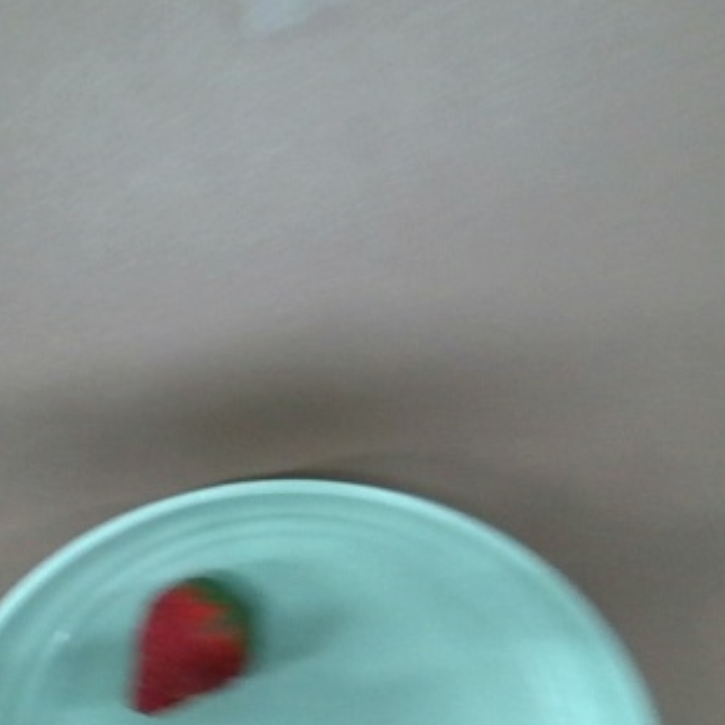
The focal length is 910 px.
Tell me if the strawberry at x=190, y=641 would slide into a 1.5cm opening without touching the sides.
No
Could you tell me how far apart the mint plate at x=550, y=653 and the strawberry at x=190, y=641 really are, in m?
0.097m
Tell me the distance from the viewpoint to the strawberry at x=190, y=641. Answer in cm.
23.3cm.
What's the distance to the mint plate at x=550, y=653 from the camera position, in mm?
I'd say 245mm.
